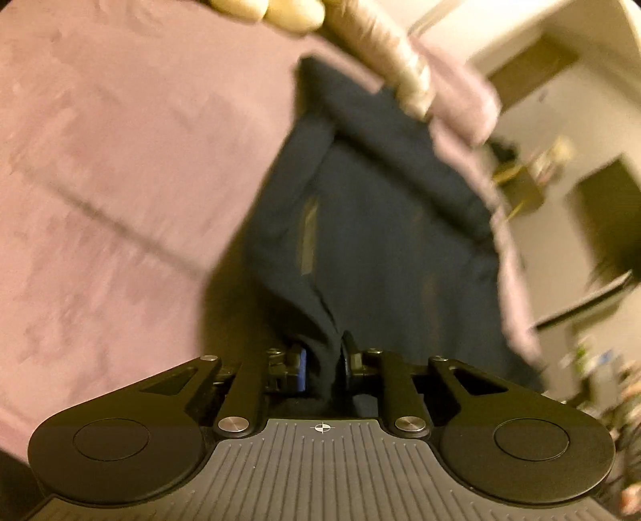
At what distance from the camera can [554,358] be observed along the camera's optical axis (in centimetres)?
116.3

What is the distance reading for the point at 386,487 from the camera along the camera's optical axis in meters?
0.04

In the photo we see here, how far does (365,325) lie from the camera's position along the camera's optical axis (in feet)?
0.82

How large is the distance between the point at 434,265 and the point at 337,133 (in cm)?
21.7

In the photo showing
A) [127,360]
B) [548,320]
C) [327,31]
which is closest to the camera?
[127,360]

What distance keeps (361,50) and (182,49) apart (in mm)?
546

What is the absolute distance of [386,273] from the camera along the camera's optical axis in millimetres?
299

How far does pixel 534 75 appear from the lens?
7.516 ft

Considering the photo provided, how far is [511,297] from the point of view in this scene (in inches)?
23.50

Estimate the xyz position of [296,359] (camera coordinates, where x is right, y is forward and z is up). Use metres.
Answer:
(-0.009, 0.107, -0.035)

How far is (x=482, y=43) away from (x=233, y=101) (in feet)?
7.63

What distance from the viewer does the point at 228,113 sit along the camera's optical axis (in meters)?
0.29

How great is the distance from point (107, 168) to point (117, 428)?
209 mm

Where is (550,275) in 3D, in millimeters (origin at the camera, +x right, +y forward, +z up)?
(1667, 1724, -79)

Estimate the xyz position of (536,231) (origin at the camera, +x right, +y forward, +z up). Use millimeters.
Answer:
(1704, 1938, 261)

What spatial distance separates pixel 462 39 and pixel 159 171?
2398 mm

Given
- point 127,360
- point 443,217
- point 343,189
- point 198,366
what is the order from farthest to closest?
point 443,217 > point 343,189 > point 127,360 > point 198,366

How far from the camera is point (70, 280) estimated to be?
0.14m

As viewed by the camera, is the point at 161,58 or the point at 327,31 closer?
the point at 161,58

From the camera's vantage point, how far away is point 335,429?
60 millimetres

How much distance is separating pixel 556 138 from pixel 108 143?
2701 millimetres

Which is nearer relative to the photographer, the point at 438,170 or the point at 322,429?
the point at 322,429
